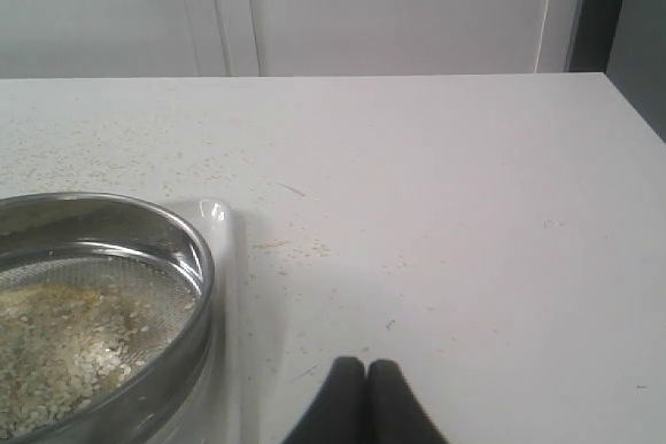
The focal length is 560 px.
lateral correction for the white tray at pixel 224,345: left
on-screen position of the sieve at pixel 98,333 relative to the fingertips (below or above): above
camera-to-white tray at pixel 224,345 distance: 34.4 cm
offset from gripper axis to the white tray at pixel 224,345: 8.3 cm left and 10.2 cm down
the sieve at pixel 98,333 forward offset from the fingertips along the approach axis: 21.1 cm
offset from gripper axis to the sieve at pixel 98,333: 16.2 cm left and 9.8 cm down
